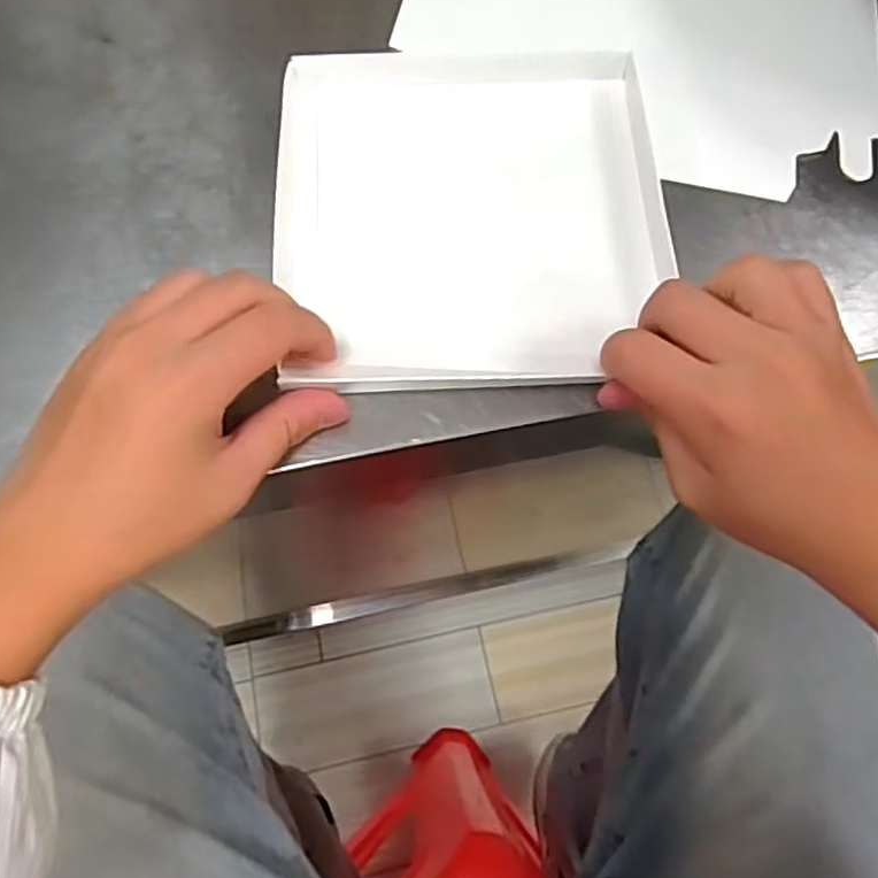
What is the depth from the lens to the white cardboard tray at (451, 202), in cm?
37.5
